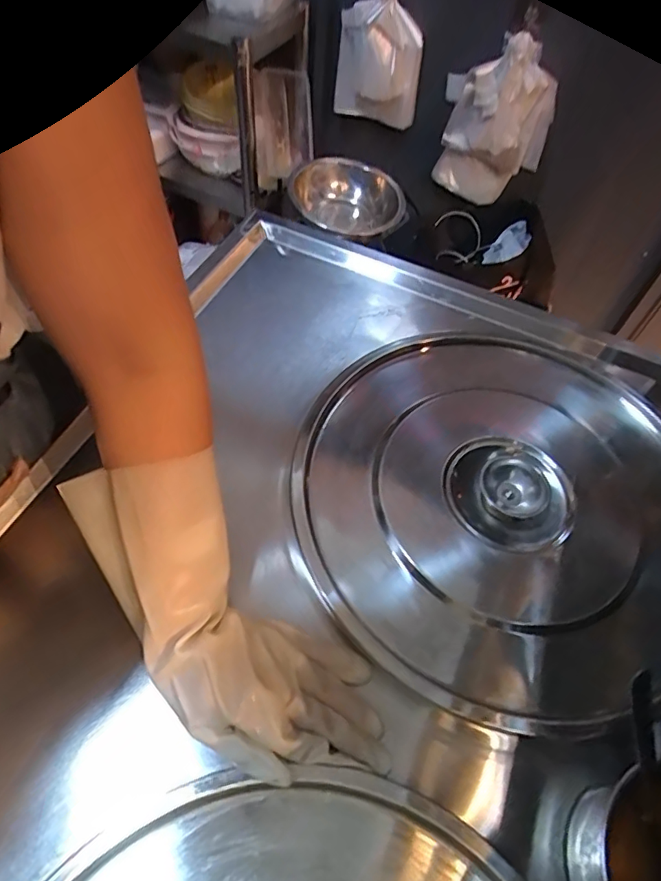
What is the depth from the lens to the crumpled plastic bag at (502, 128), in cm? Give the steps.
Edges: (530, 33), (465, 200)
Physical span across the view: about 37.5 cm
Apparent span = sqrt((530 - 465)^2 + (200 - 33)^2) = 179 px
Focal length: about 540 px
Depth = focal length * physical span / apparent span = 540 * 37.5 / 179 = 113.1 cm
